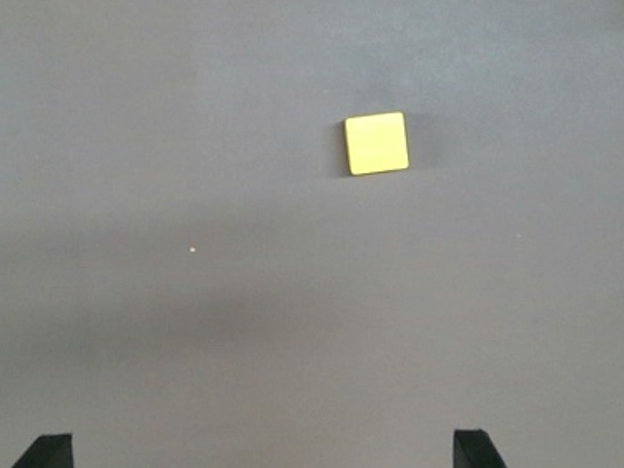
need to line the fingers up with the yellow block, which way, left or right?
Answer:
right
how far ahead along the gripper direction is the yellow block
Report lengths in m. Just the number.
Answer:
0.414
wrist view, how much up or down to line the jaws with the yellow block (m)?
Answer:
up 0.077
